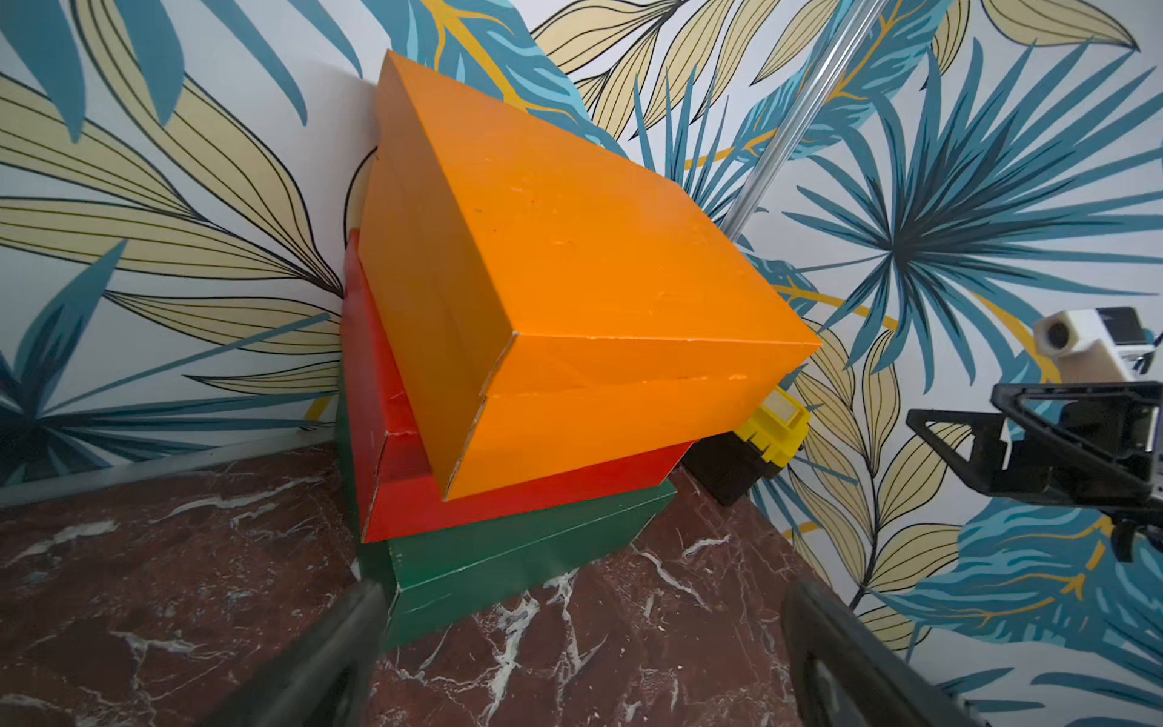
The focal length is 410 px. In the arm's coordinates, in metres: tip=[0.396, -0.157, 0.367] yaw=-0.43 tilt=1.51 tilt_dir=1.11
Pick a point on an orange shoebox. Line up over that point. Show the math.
Orange shoebox: pixel (591, 337)
Where the gripper would land: below the image
Error right in the image ≈ 0.002 m
Error up in the image ≈ 0.111 m
Image right, in the arm's axes = (cos(yaw), sin(yaw)) = (cos(-0.43), sin(-0.43)) = (0.909, -0.417)
Image up, in the arm's axes = (-sin(yaw), cos(yaw)) = (0.417, 0.909)
Move = error right × image right + error up × image up = 0.002 × (0.909, -0.417) + 0.111 × (0.417, 0.909) = (0.048, 0.100) m
Target = tip + move = (0.396, -0.157) + (0.048, 0.100) = (0.444, -0.057) m
Length of the move = √(0.048² + 0.100²) = 0.111 m
Lined up before moving (within 0.02 m)? 0.111 ≥ 0.02, so no
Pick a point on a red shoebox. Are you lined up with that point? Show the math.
Red shoebox: pixel (401, 503)
Where the gripper would land: below the image
Error right in the image ≈ -0.059 m
Error up in the image ≈ 0.147 m
Image right, in the arm's axes = (cos(yaw), sin(yaw)) = (cos(-0.43), sin(-0.43)) = (0.909, -0.417)
Image up, in the arm's axes = (-sin(yaw), cos(yaw)) = (0.417, 0.909)
Move = error right × image right + error up × image up = -0.059 × (0.909, -0.417) + 0.147 × (0.417, 0.909) = (0.008, 0.158) m
Target = tip + move = (0.396, -0.157) + (0.008, 0.158) = (0.404, 0.001) m
Length of the move = √(0.008² + 0.158²) = 0.158 m
Lined up (within 0.02 m)? 0.158 ≥ 0.02, so no
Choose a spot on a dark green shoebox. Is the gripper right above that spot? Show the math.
Dark green shoebox: pixel (450, 571)
Where the gripper would land: below the image
Error right in the image ≈ -0.008 m
Error up in the image ≈ 0.142 m
Image right, in the arm's axes = (cos(yaw), sin(yaw)) = (cos(-0.43), sin(-0.43)) = (0.909, -0.417)
Image up, in the arm's axes = (-sin(yaw), cos(yaw)) = (0.417, 0.909)
Move = error right × image right + error up × image up = -0.008 × (0.909, -0.417) + 0.142 × (0.417, 0.909) = (0.052, 0.132) m
Target = tip + move = (0.396, -0.157) + (0.052, 0.132) = (0.448, -0.025) m
Length of the move = √(0.052² + 0.132²) = 0.142 m
Lined up (within 0.02 m)? 0.142 ≥ 0.02, so no
